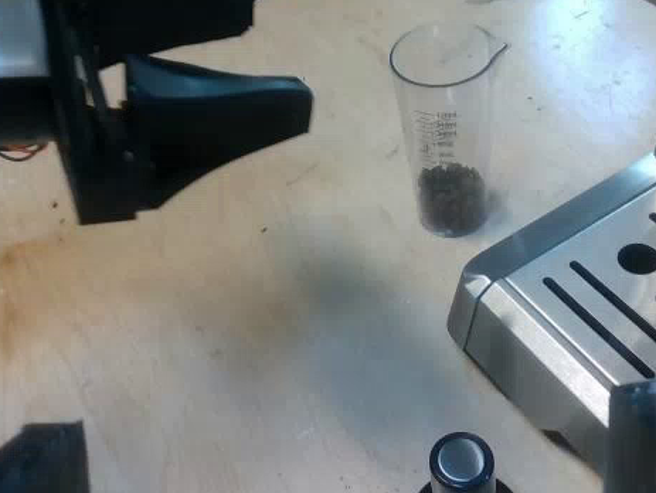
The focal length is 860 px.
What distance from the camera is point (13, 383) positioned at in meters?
0.479

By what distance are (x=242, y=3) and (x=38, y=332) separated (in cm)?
23.3

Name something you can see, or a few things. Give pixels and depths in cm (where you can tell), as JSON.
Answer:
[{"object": "drip tray", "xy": [634, 302], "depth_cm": 38.1}, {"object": "measuring glass", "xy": [445, 129]}]

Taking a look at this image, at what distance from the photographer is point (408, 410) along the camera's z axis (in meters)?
0.428

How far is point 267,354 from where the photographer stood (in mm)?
464

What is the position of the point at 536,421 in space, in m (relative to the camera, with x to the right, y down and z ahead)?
(0.096, 0.081, 0.399)

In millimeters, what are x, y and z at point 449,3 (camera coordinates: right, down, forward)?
(90, -180, 649)

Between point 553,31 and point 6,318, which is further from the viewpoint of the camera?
point 553,31

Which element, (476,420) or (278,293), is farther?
(278,293)

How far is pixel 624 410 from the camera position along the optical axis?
10.2cm

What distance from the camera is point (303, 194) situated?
0.542 m

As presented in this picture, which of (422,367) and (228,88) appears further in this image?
(422,367)

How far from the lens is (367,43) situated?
0.633 metres

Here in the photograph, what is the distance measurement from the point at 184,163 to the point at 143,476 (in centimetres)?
18.5

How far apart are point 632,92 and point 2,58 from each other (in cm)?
39.7

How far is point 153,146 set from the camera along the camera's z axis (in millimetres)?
306

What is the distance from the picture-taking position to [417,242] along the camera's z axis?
499 millimetres

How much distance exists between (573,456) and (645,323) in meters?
0.072
